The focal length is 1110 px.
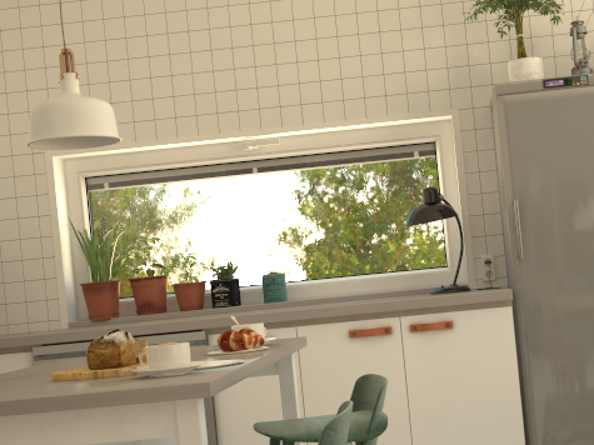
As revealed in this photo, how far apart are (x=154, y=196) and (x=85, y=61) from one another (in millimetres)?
686

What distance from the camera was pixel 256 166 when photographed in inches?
207

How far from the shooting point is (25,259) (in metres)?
5.21

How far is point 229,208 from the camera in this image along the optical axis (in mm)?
5267

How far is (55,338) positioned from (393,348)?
1.36 metres

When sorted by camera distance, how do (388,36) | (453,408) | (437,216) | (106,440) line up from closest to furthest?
(106,440) < (453,408) < (437,216) < (388,36)

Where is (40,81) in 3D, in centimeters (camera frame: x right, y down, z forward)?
(-116, -64, 523)

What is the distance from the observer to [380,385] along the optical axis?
10.1 feet

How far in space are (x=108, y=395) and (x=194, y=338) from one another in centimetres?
233

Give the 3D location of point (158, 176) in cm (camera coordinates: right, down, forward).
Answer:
(-65, -21, 532)

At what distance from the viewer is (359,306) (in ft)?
14.4

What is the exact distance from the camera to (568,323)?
14.3ft

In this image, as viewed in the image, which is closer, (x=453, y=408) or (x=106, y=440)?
(x=106, y=440)

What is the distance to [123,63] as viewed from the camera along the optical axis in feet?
17.0

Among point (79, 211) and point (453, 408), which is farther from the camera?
point (79, 211)

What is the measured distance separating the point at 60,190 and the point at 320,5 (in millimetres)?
1473

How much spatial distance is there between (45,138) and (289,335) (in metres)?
1.91

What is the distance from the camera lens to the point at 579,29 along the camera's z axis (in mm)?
4535

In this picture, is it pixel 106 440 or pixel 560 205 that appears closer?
pixel 106 440

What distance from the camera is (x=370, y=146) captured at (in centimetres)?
518

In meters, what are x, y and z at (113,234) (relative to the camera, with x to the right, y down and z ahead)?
(-0.86, 0.06, 5.34)

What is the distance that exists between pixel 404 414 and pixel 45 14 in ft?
8.13

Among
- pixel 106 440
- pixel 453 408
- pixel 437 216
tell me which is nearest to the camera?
pixel 106 440
